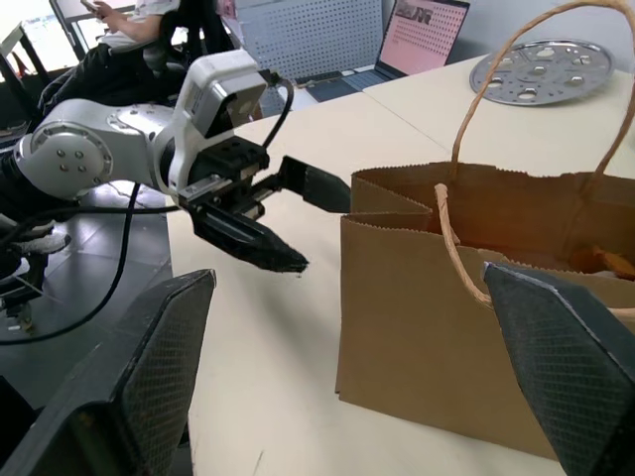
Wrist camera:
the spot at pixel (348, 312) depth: 9 in.
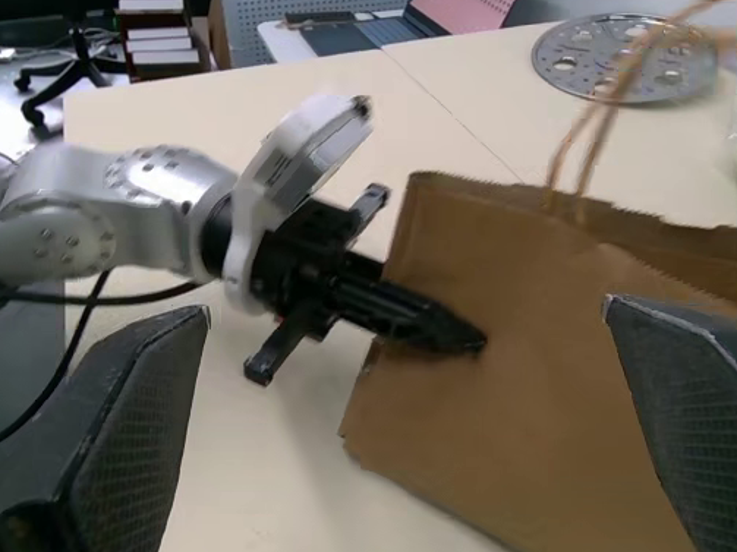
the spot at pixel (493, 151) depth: 22 in.
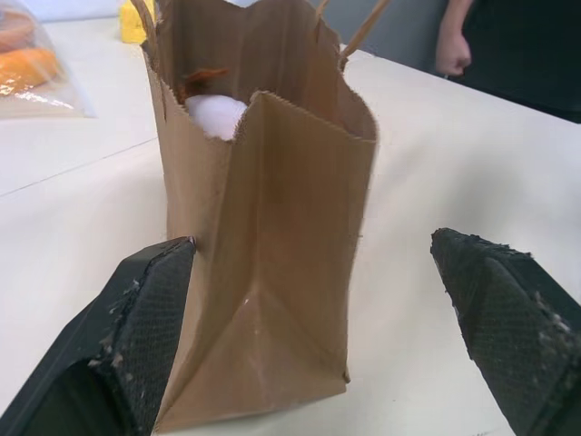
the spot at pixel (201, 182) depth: 4 in.
